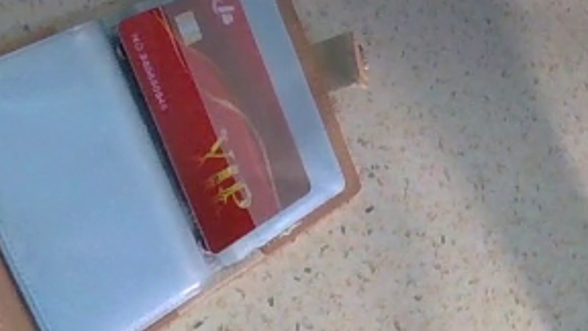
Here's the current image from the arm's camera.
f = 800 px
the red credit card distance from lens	278 mm.
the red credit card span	85 mm.
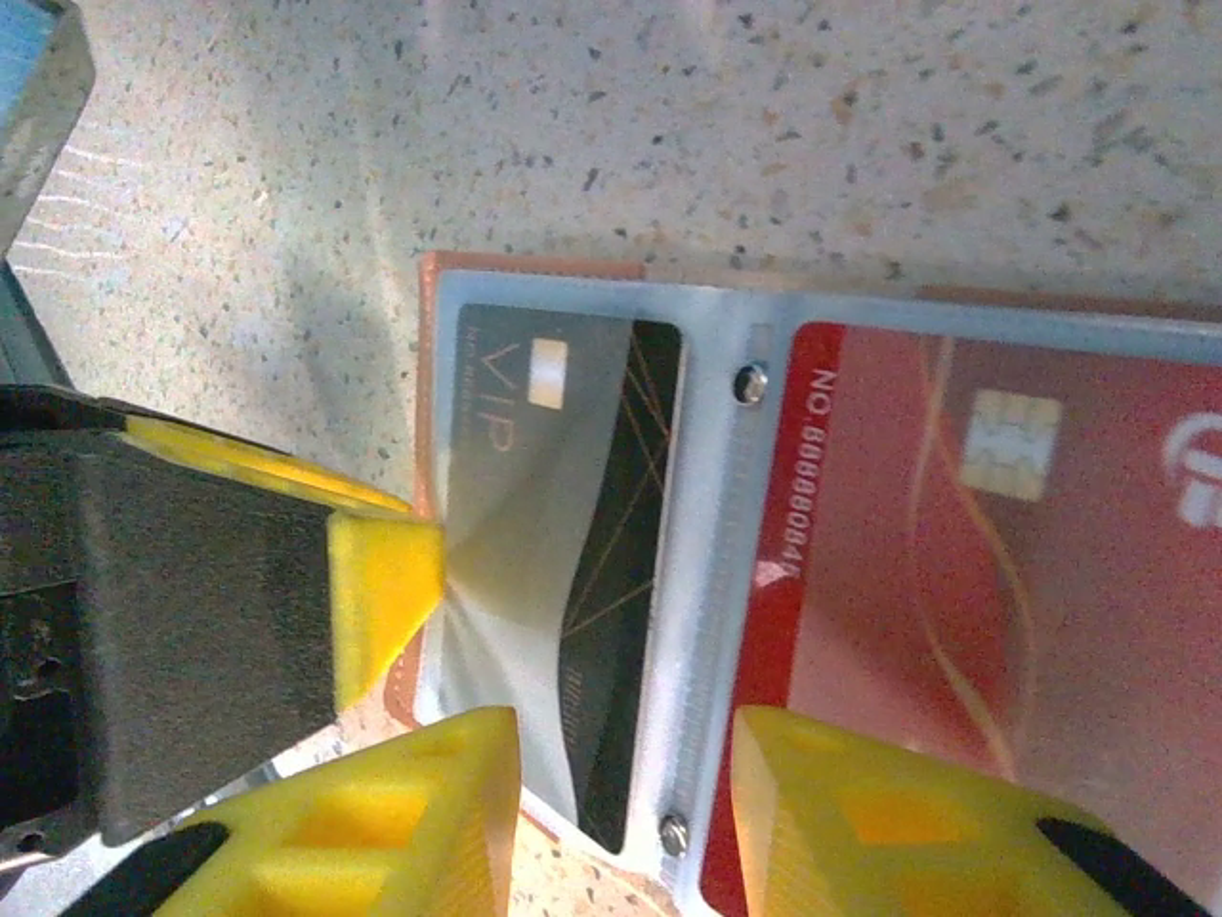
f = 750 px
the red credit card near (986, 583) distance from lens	88 mm.
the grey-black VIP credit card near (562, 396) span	86 mm.
